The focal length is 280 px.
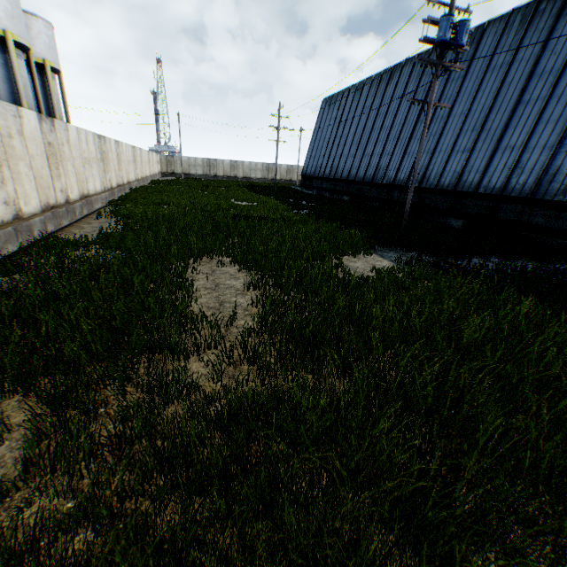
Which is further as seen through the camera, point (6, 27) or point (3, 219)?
point (6, 27)

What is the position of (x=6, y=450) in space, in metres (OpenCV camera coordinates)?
(-2.61, 1.58, 2.67)

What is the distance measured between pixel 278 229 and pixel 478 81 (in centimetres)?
1586

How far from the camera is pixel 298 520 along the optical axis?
1968 millimetres

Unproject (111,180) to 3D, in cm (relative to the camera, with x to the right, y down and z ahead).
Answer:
(-1054, -631, 1734)

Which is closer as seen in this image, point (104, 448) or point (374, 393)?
point (104, 448)

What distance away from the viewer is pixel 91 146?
46.3 feet

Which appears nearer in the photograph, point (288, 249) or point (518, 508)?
point (518, 508)

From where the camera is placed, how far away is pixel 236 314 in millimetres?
4977

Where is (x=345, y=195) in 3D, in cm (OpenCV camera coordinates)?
(619, -886, 2848)

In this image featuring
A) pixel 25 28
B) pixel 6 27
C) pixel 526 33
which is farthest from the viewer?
pixel 25 28

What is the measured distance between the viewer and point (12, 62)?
18938 millimetres

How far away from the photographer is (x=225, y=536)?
1.87 meters

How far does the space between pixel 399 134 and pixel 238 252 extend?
20.6 meters

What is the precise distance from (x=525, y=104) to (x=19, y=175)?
2132 cm

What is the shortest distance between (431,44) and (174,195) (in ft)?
61.5

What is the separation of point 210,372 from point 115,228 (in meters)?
9.14

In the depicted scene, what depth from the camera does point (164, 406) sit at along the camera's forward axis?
317 centimetres

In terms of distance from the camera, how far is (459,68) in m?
12.2

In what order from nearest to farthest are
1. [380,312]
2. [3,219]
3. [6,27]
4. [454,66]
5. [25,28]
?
[380,312]
[3,219]
[454,66]
[6,27]
[25,28]

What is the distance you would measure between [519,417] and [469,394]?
442 millimetres

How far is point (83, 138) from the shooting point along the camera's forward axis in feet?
42.8

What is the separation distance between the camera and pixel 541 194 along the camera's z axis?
12.9m
